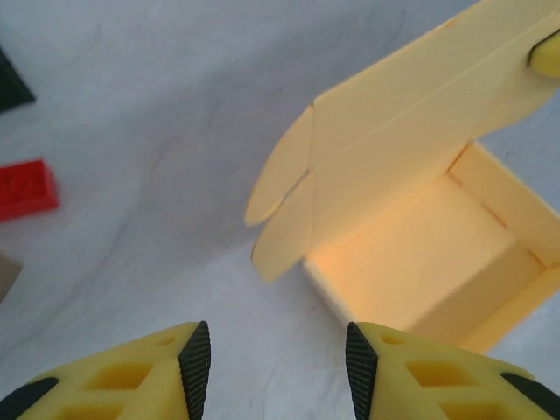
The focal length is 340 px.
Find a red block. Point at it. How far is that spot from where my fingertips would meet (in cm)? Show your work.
Where the fingertips would meet: at (277, 341), depth ≈ 9.3 cm
Red block: at (28, 188), depth ≈ 23.2 cm
Forward = object depth − fingertip depth = 23.2 − 9.3 = 13.9 cm
Right of the fingertips ≈ -16.9 cm
Down from the fingertips ≈ -5.1 cm
Distance = √(forward² + right² + down²) = √(13.9² + (-16.9)² + (-5.1)²) = 22.5 cm
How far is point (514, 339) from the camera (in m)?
0.27
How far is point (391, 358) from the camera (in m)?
0.07
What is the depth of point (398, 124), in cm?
14.8
